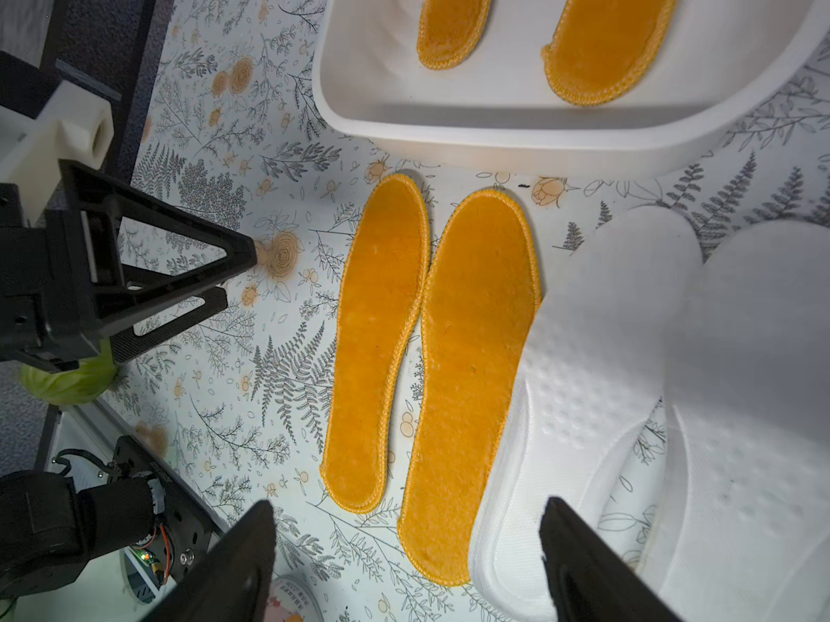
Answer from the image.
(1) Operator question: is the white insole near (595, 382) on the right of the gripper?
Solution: Yes
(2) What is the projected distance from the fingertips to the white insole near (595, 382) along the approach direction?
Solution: 0.097 m
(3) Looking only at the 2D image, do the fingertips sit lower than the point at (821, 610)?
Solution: No
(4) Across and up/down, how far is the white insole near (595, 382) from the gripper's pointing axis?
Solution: Right 0.104 m / down 0.028 m
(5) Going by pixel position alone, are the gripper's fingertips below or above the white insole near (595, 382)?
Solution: Below
